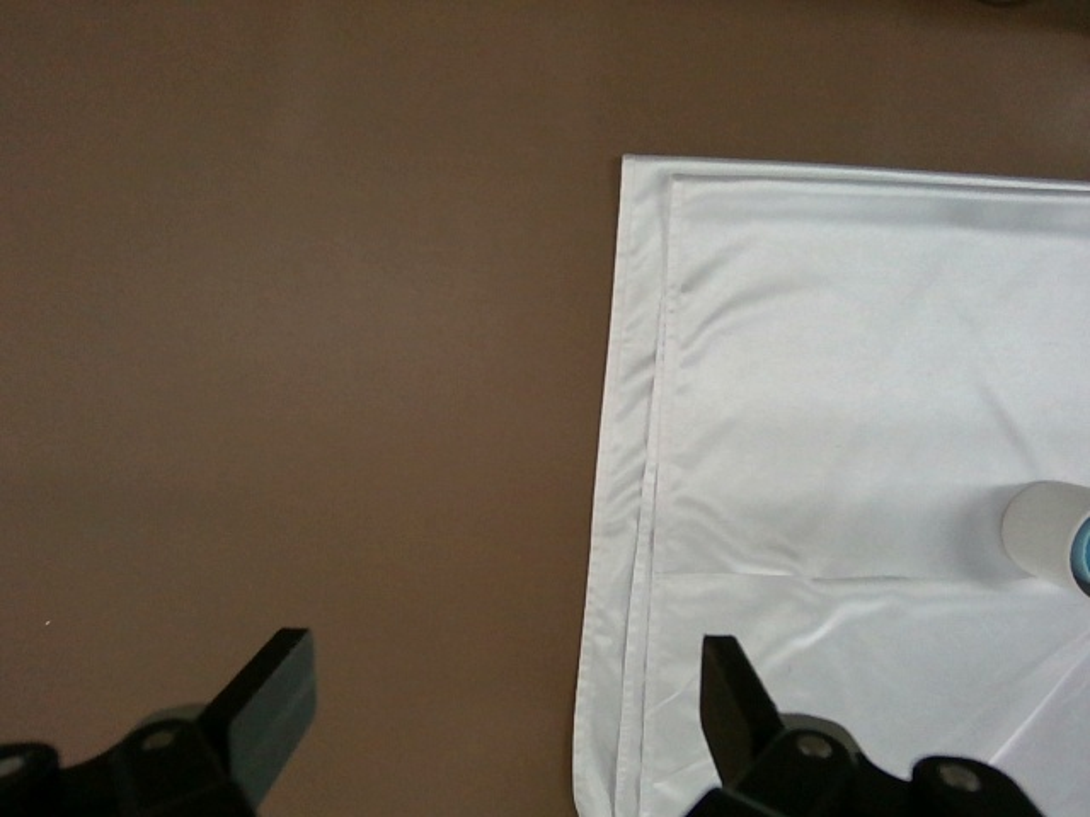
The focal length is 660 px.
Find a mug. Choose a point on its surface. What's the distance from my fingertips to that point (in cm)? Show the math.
Where the fingertips would meet: pixel (508, 665), depth ≈ 16.4 cm
Mug: pixel (1039, 523), depth ≈ 55.1 cm
Forward = object depth − fingertip depth = 55.1 − 16.4 = 38.7 cm
Right of the fingertips ≈ 42.3 cm
Down from the fingertips ≈ 2.9 cm
Straight-line distance = √(forward² + right² + down²) = √(38.7² + 42.3² + 2.9²) = 57.4 cm
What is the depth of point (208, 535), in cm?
61.8
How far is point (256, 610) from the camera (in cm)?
62.2
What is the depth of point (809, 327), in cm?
58.6
